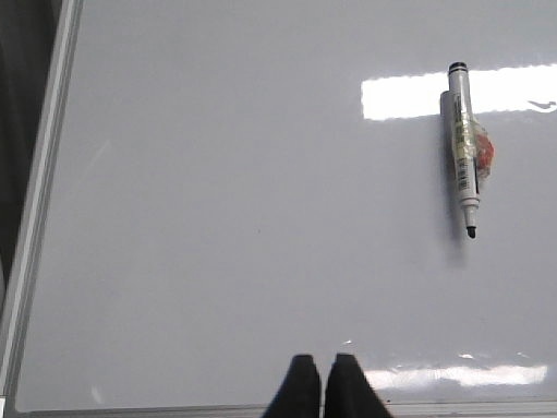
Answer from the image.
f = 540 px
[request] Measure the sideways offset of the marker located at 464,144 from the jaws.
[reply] 10.2 cm to the right
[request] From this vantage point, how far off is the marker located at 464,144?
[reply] 37.4 cm
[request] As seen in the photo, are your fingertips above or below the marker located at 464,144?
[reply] below
